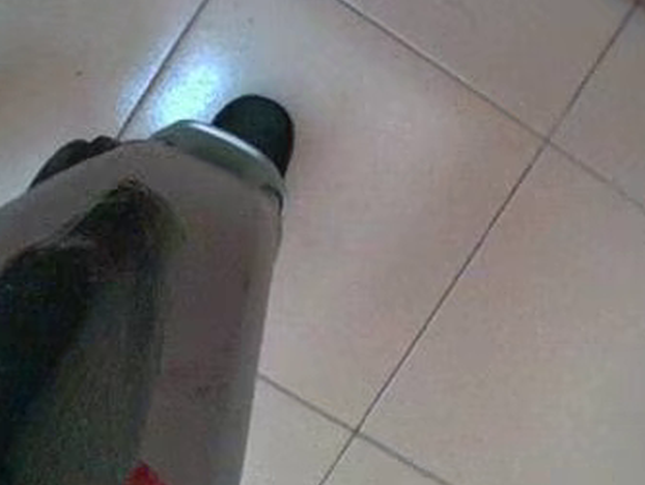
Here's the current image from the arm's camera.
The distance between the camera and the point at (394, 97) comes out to 0.639 meters.
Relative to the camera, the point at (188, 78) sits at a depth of 0.630 meters.
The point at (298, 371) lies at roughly 0.686 meters from the camera.
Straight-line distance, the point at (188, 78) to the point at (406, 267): 0.242 meters.
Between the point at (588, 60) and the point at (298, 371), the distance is 0.364 meters.
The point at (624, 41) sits 0.637 meters from the camera.
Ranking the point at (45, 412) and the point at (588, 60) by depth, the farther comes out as the point at (588, 60).
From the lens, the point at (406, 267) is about 0.671 meters away.
